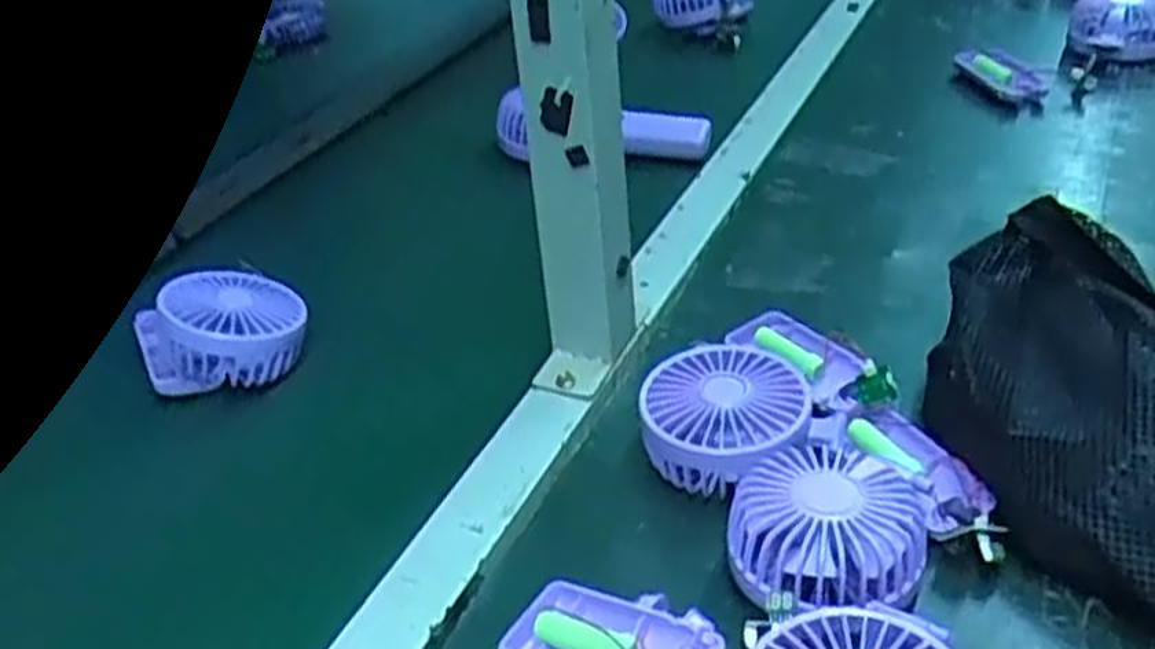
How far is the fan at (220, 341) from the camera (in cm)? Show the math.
Edge pixels: (134, 331), (306, 331)
Real span: about 11.0 cm
Span in pixels = 306 - 134 = 172 px
Focal length: about 1030 px
Distance = focal length * real span / span in pixels = 1030 * 11.0 / 172 = 65.9 cm
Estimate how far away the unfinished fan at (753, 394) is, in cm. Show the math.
Edge pixels: (655, 470), (840, 343)
Real span: about 12.0 cm
Span in pixels = sqrt((840 - 655)^2 + (470 - 343)^2) = 224 px
Distance = focal length * real span / span in pixels = 1030 * 12.0 / 224 = 55.2 cm
